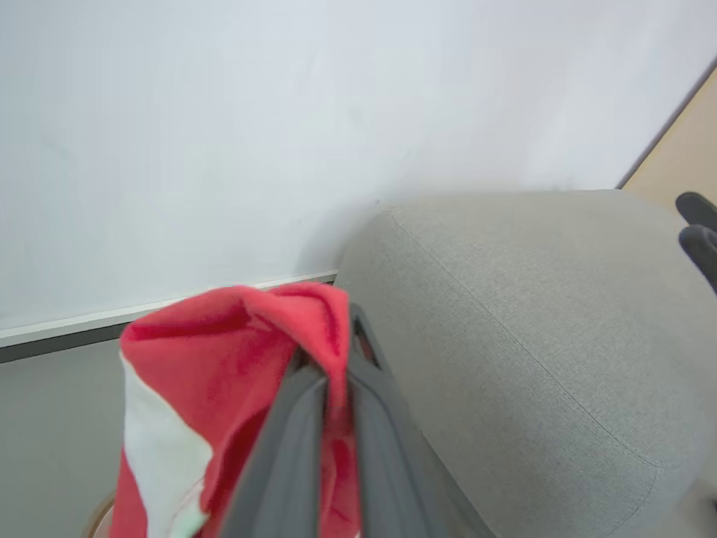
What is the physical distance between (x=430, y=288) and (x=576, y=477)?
0.944ft

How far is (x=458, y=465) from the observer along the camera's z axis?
53.2 cm

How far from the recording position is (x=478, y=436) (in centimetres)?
49.8

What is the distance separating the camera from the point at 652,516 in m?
0.407

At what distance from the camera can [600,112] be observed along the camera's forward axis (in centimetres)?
109.9

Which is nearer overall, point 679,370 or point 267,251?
point 679,370

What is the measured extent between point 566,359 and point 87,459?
0.670 m

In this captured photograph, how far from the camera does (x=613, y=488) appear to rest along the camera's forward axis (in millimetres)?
403

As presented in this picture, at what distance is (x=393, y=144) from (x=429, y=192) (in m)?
0.200

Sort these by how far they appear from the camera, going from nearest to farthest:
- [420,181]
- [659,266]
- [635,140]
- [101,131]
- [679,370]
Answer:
[101,131] → [679,370] → [659,266] → [420,181] → [635,140]

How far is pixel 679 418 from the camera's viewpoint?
43.9 centimetres

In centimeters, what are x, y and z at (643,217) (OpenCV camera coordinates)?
(64.3, -11.7, 86.4)

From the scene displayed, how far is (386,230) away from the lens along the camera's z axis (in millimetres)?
630

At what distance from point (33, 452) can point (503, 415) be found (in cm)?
65.4

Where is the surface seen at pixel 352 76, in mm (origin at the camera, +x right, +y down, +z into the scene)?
(-10, -302, 583)

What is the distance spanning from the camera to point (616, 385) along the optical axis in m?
0.444

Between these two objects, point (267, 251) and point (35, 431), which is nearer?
point (35, 431)

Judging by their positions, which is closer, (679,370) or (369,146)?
(679,370)

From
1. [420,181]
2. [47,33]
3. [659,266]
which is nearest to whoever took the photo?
[47,33]

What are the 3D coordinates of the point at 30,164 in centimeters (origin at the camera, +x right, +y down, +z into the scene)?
(-39.8, -12.9, 40.5)

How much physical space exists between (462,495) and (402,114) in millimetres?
642

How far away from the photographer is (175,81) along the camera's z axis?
0.446 m

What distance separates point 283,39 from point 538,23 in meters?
0.532
